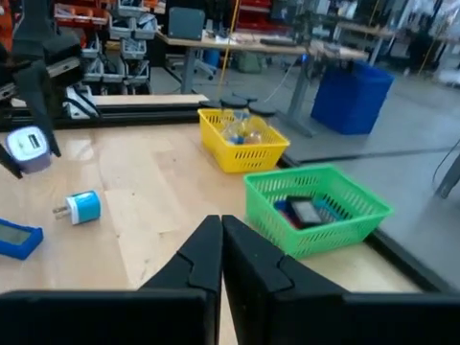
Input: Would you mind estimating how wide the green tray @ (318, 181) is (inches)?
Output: Roughly 6.4 inches.
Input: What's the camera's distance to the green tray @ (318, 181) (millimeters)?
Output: It's 446 millimeters away.
